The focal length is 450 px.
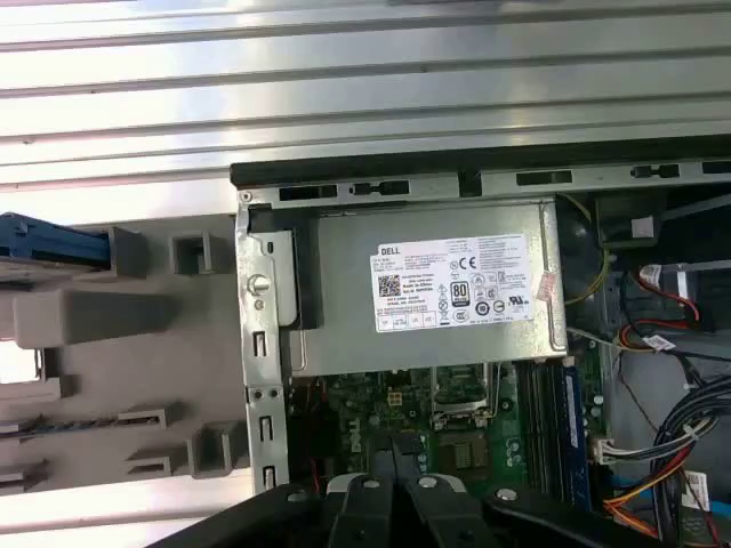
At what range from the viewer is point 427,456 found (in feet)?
1.156

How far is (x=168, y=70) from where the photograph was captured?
0.380m

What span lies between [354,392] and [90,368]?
21.3 centimetres

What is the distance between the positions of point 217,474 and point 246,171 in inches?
9.16

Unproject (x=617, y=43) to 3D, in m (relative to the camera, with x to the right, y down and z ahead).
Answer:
(0.223, -0.209, 0.394)

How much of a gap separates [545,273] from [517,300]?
0.063ft

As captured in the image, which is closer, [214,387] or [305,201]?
[305,201]

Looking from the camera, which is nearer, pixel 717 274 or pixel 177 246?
pixel 717 274

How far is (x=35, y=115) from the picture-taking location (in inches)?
14.83

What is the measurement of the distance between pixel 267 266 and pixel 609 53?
37.5cm

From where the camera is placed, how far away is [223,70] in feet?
1.251

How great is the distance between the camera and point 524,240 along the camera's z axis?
0.727ft

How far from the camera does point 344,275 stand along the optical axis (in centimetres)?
21.9

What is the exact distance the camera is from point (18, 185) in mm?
375

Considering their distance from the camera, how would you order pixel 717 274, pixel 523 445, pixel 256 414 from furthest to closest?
pixel 523 445, pixel 717 274, pixel 256 414

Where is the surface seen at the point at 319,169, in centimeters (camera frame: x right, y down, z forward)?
(-2.0, -5.1, 20.8)

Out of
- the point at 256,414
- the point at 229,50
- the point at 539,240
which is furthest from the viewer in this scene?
the point at 229,50

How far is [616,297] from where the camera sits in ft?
1.206

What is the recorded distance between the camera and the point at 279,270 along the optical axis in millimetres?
206

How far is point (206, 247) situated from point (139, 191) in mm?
97

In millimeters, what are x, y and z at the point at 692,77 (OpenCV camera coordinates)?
(291, -180, 395)

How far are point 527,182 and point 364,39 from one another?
0.247m
